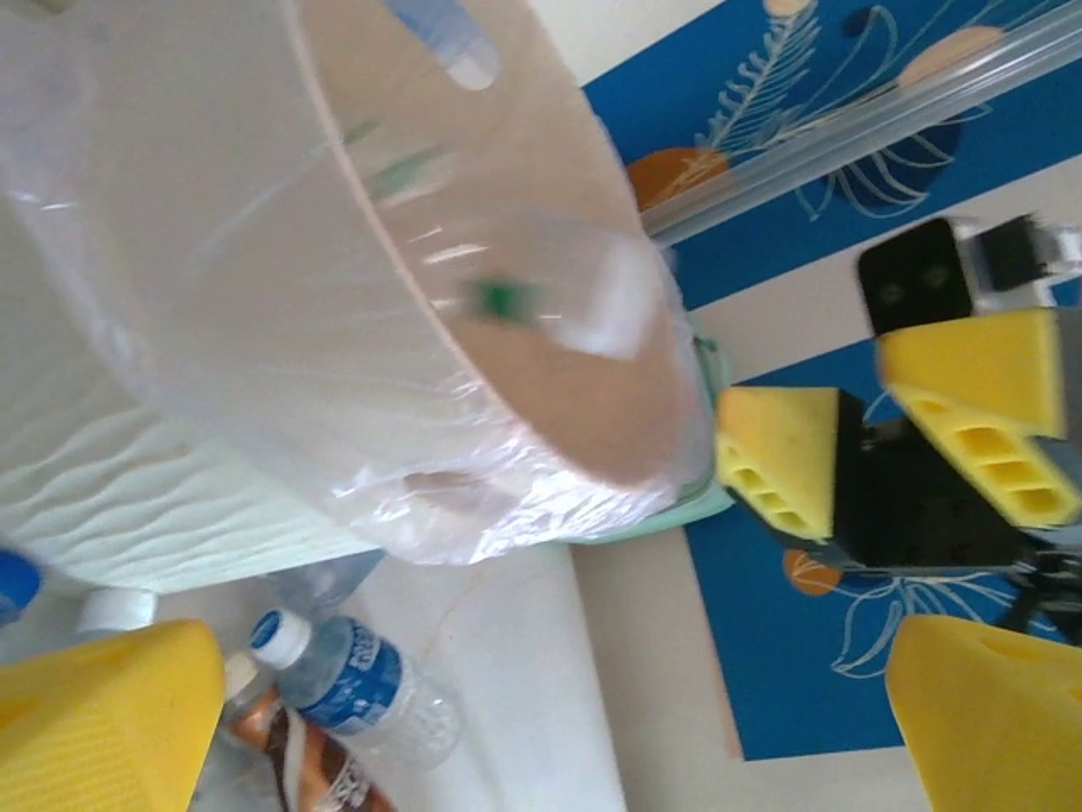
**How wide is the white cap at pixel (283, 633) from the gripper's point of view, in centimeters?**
3.1 centimeters

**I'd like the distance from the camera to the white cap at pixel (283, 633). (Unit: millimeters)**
388 millimeters

